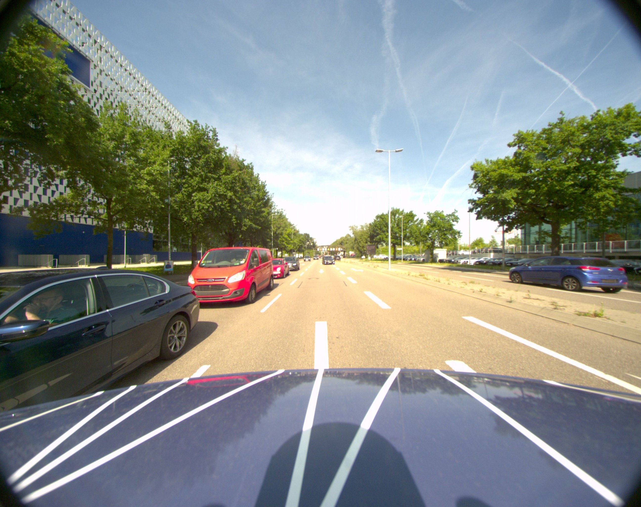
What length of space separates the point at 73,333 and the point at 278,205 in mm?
54847

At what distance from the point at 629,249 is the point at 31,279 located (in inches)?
2174

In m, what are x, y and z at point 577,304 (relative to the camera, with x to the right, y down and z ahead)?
(8.03, 1.52, 7.06)

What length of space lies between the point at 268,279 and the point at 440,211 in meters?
35.6

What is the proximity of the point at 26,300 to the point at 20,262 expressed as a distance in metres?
31.7

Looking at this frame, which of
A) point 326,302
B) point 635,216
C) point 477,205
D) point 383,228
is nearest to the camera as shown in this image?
point 326,302

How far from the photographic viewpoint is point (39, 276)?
1508 cm

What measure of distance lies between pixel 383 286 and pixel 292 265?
43.5 feet

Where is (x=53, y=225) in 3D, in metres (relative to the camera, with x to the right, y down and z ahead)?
(-17.72, -2.00, 14.88)

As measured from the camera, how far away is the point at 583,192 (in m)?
16.6

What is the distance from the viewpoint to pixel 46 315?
225cm

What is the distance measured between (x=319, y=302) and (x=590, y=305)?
8.58 m

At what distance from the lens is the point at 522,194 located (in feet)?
52.7

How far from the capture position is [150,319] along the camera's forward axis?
3.04m

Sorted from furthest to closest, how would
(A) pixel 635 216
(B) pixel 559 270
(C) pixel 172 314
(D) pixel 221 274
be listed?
(A) pixel 635 216, (B) pixel 559 270, (D) pixel 221 274, (C) pixel 172 314

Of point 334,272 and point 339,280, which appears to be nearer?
point 339,280

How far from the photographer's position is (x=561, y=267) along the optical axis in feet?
32.6

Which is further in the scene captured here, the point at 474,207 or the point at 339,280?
the point at 474,207

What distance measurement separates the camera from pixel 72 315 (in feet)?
7.63

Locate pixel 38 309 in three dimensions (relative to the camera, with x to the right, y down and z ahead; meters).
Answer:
(-2.65, 0.50, 2.10)

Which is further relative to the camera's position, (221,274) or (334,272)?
(334,272)

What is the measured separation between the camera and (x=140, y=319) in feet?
9.43

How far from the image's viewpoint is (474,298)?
24.1 feet
